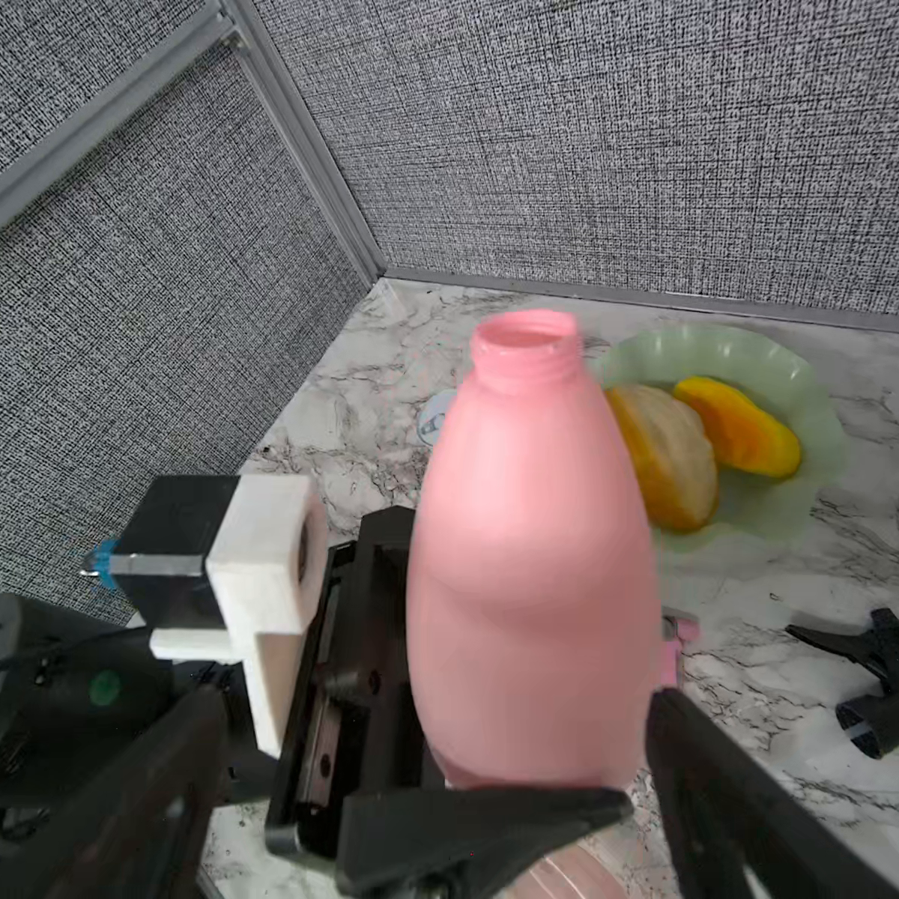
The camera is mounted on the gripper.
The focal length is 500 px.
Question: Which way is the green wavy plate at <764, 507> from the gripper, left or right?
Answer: right

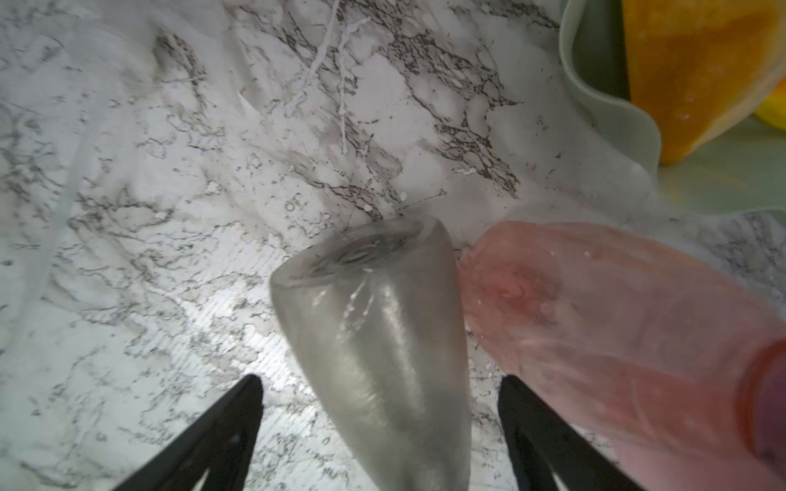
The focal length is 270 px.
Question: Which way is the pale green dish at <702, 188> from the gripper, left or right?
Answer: right

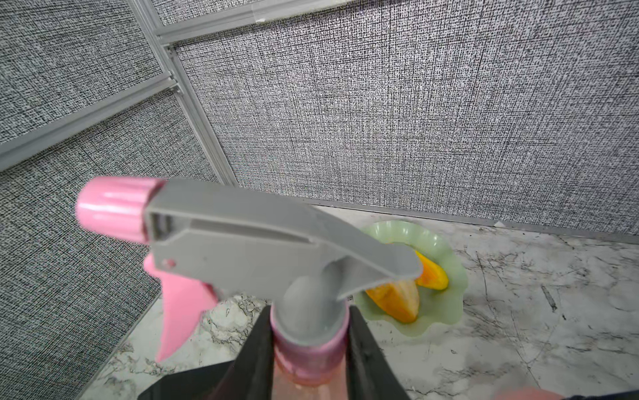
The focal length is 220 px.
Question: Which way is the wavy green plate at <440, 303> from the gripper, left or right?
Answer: right

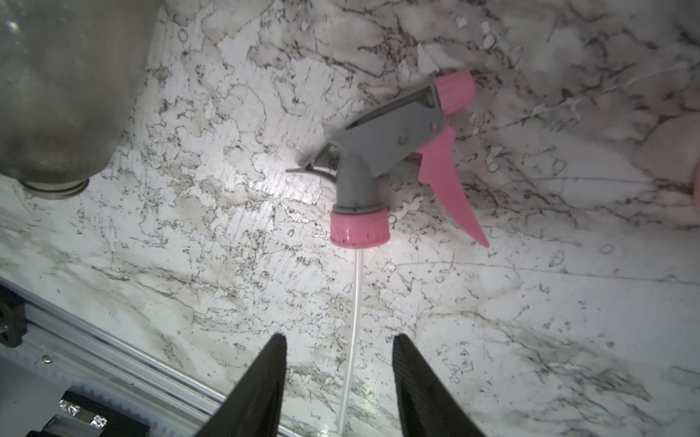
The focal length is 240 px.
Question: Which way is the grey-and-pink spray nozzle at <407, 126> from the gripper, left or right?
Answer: right

